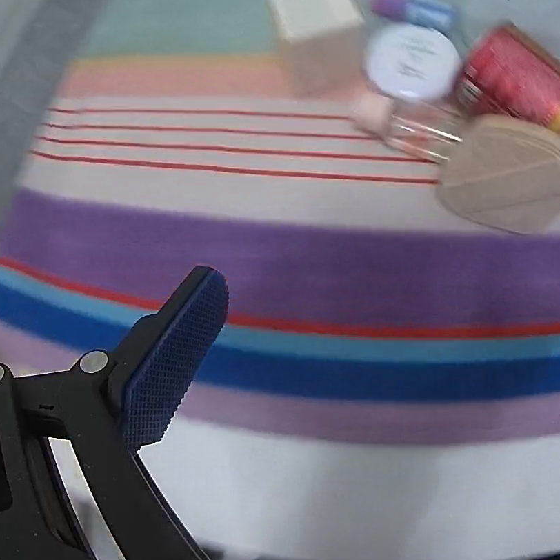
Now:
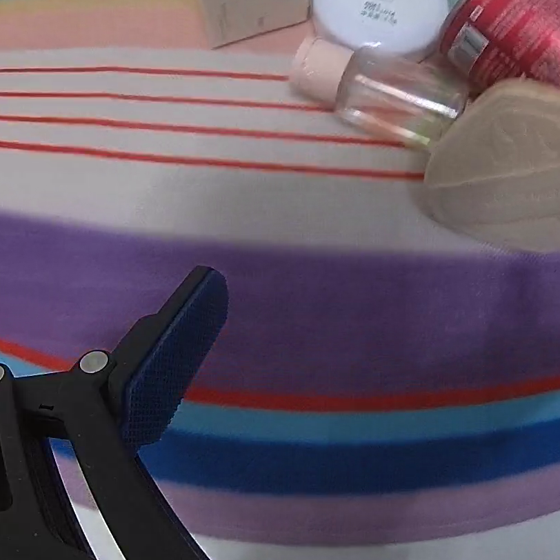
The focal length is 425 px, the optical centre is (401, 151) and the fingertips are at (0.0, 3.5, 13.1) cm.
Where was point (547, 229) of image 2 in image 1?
[523, 214]
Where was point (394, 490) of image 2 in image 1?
[416, 402]
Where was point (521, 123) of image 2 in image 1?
[496, 143]
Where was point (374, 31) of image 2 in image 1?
[406, 84]
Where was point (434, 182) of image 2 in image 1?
[446, 183]
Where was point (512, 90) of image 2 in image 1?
[487, 122]
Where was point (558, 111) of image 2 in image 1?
[517, 134]
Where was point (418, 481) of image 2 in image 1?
[434, 397]
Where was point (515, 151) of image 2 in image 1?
[494, 161]
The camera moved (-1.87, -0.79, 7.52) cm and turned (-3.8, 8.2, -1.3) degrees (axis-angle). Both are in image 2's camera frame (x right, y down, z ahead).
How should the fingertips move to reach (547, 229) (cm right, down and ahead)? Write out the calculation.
Same point in image 1: (523, 214)
Lens distortion: small
Without the rotation = (523, 214) rotated by (3.8, -8.2, 1.3) degrees = (458, 186)
Shift in x = 458 - 547 = -89 px
Pixels from centre = 458 - 401 = 57 px
Depth = (focal length * move right - pixels from centre * move ahead) / shift = (425 * (-1.87) - 57 * 7.52) / (-89) = (-794.75 - 428.64) / (-89) = -1223.39 / (-89) = 13.7 cm
Right of the camera ≈ 5.0 cm
Down from the camera ≈ 2.6 cm
Offset = (right, down, depth) - fingertips = (5.0, 2.6, 13.7) - (0.0, 3.5, 13.1) = (5.0, -0.9, 0.6) cm
Between the fingers? maybe
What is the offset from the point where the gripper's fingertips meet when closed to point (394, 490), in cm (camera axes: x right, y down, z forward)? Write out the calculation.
Same point in image 1: (416, 402)
Lens distortion: too large to triangulate
Depth ≈ 11.2 cm
Right of the camera ≈ -0.3 cm
Down from the camera ≈ 11.6 cm
Offset = (right, down, depth) - fingertips = (-0.3, 11.6, 11.2) - (0.0, 3.5, 13.1) = (-0.3, 8.1, -1.9) cm
Between the fingers? no
